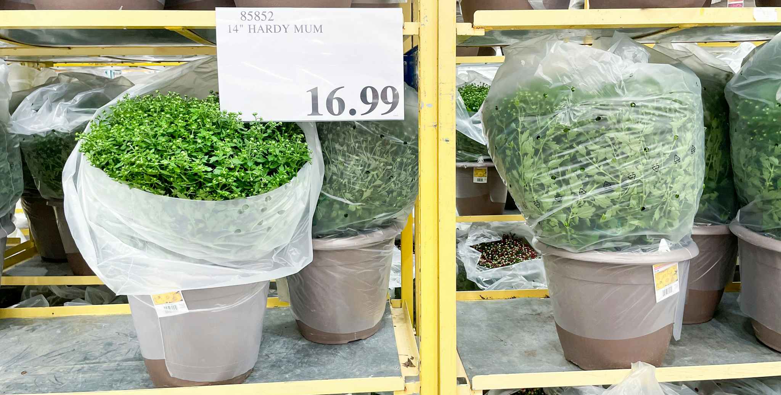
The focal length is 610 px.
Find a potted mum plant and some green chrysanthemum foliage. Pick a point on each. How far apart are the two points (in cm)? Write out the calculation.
Potted mum plant: at (602, 184), depth: about 131.6 cm
Green chrysanthemum foliage: at (193, 149), depth: about 121.4 cm
Gap in the image plane: about 84.7 cm
Depth gap = 131.6 - 121.4 = 10.2 cm
Straight-line distance = sqrt(gap in the image plane^2 + depth gap^2) = sqrt(84.7^2 + 10.2^2) = 85.3 cm
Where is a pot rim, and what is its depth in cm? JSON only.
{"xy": [625, 256], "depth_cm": 134.3}
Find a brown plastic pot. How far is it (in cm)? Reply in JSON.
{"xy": [612, 305], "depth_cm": 138.6}
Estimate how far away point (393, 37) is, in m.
1.308
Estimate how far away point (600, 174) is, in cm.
130.9
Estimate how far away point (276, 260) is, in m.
1.358
